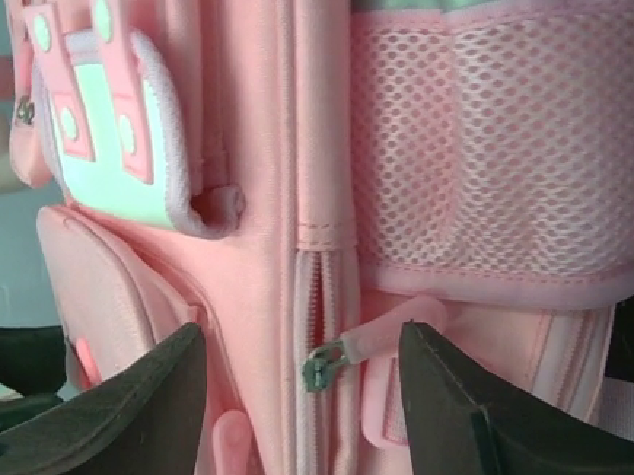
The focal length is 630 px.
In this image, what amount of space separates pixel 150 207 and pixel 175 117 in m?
0.033

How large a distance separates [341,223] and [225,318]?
52mm

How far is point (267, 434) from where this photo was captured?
0.195 meters

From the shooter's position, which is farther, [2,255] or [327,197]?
[2,255]

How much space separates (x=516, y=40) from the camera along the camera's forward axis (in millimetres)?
143

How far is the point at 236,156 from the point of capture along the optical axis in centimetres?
18.1

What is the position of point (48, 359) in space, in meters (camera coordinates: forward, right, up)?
(0.404, -0.173, -0.079)

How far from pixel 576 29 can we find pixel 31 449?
0.134 meters

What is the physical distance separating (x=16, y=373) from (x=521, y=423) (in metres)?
0.398

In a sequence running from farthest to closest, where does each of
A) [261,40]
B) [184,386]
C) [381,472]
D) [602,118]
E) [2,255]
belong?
1. [2,255]
2. [381,472]
3. [261,40]
4. [602,118]
5. [184,386]

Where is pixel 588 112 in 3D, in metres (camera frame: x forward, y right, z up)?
(0.145, 0.062, 0.029)

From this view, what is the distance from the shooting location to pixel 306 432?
7.34 inches

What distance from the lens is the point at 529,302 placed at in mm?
168

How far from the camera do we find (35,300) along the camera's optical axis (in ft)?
2.878

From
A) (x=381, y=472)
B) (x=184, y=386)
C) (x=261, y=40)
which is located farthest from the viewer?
(x=381, y=472)

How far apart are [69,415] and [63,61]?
0.526ft

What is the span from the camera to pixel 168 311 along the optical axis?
20.1 cm

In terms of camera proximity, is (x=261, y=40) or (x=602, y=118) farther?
(x=261, y=40)

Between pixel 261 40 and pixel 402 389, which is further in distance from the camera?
pixel 261 40

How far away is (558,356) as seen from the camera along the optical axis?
178mm

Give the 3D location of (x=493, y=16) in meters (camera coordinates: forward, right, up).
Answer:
(0.144, 0.040, 0.050)

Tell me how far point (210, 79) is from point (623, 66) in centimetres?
10.6

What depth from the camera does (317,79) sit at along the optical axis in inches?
6.36
